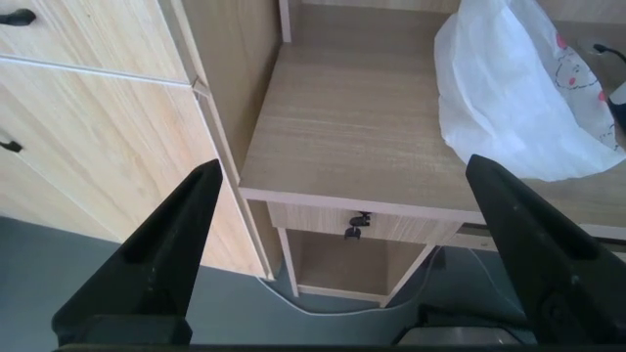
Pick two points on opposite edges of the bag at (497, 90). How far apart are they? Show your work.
Real size ≈ 21.5 cm
Edge pixels: (440, 95), (598, 83)
Apparent size = sqrt((598 - 440)^2 + (95 - 83)^2) = 158 px
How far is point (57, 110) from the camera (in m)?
0.457
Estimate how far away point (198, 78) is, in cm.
36.9
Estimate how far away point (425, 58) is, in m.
0.566
